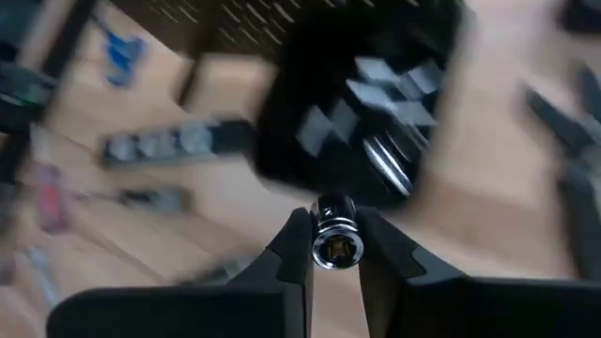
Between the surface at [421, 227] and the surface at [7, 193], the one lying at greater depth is the surface at [7, 193].
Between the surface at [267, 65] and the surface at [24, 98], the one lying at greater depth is the surface at [24, 98].
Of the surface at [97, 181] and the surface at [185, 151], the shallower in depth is the surface at [185, 151].
